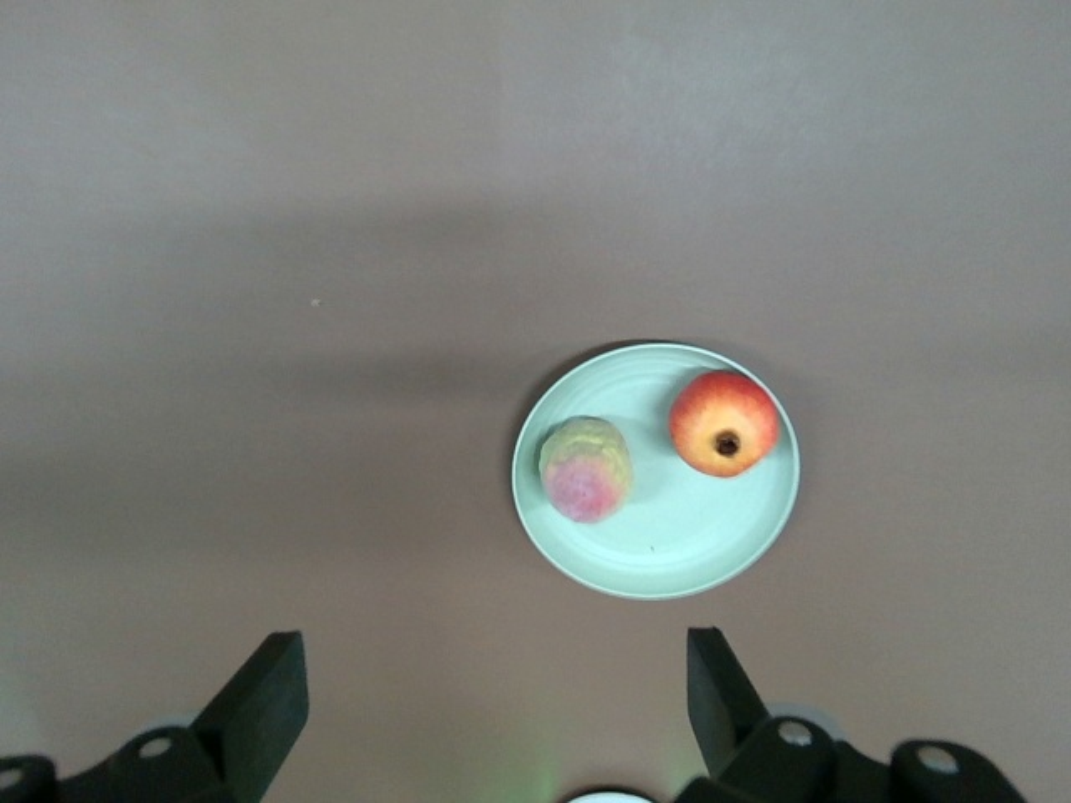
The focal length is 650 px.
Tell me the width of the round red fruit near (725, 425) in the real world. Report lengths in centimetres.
7.3 cm
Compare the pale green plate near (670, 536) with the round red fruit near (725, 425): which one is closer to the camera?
the round red fruit
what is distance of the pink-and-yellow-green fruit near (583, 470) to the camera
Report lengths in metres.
0.477 m
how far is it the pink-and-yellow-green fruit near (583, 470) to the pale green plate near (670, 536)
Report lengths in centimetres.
13.2 cm
